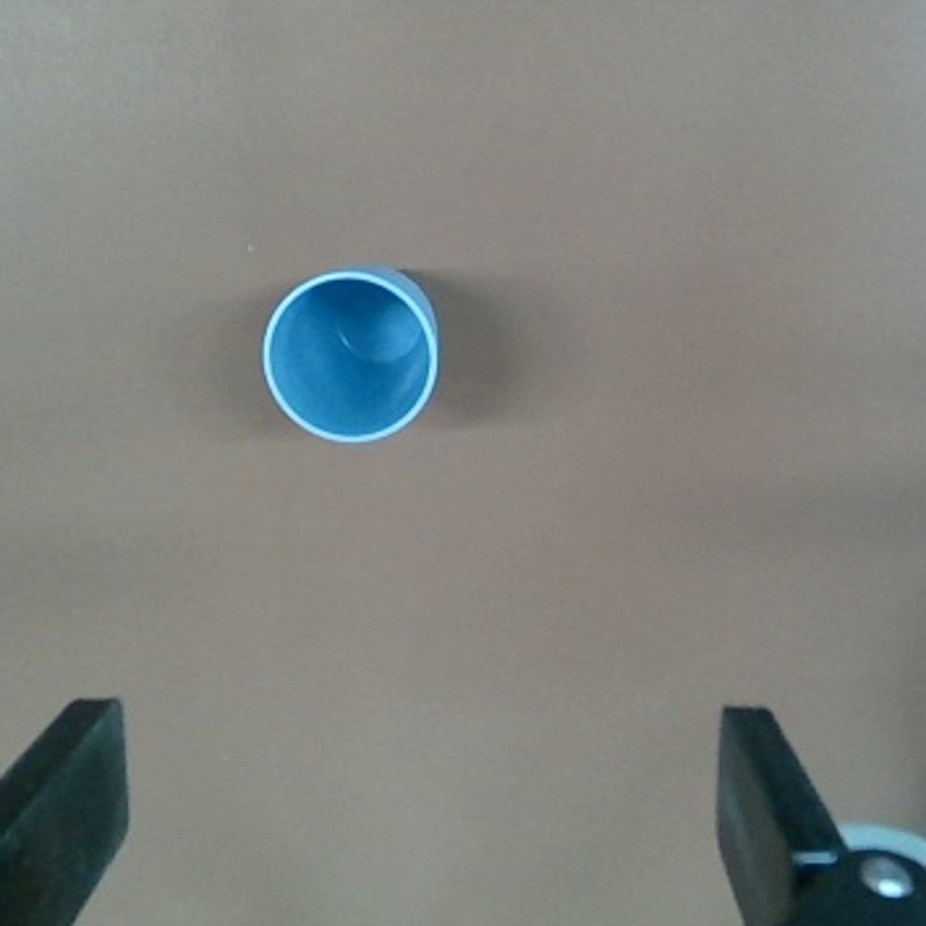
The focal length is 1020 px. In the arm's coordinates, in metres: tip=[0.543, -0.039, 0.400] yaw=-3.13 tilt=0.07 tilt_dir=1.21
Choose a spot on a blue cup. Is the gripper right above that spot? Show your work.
Blue cup: at (354, 333)
Where the gripper would land: (490, 337)
Gap right in the image: about -0.074 m
Gap up in the image: about 0.004 m
Image right, in the arm's axes = (cos(yaw), sin(yaw)) = (cos(-3.13), sin(-3.13)) = (-1.000, -0.012)
Image up, in the arm's axes = (-sin(yaw), cos(yaw)) = (0.012, -1.000)
Move = gap right * image right + gap up * image up = -0.074 * (-1.000, -0.012) + 0.004 * (0.012, -1.000) = (0.074, -0.003) m
New position = tip + move = (0.543, -0.039) + (0.074, -0.003) = (0.617, -0.042) m
Length of the move = sqrt(0.074^2 + (-0.003)^2) = 0.074 m
Lined up (within 0.02 m)? 0.074 >= 0.02, so no
